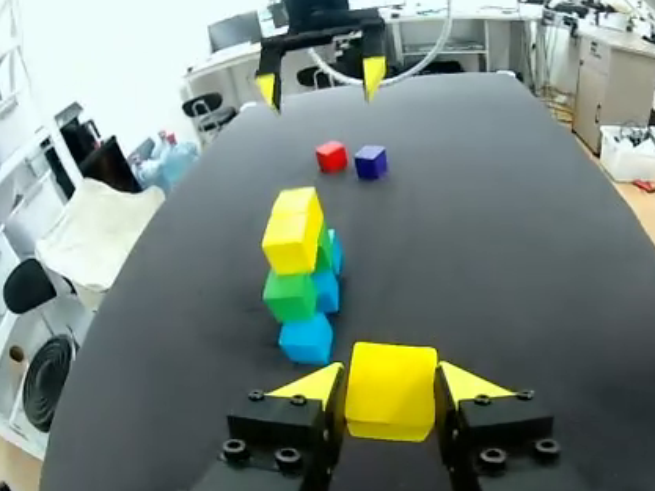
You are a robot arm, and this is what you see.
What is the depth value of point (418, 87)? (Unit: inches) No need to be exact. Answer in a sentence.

In camera coordinates, point (418, 87) has a depth of 26 in.

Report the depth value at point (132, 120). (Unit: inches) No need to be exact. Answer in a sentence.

The photo places point (132, 120) at a depth of 83 in.

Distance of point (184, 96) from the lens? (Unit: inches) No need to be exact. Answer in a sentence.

In this image, the depth of point (184, 96) is roughly 104 in.

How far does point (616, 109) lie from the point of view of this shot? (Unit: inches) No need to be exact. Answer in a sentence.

Point (616, 109) is at a depth of 49 in.

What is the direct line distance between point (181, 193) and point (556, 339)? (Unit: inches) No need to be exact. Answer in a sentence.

The distance from point (181, 193) to point (556, 339) is 23 in.

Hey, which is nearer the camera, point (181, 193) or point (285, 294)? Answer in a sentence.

Between point (181, 193) and point (285, 294), the one that comes first in depth is point (285, 294).

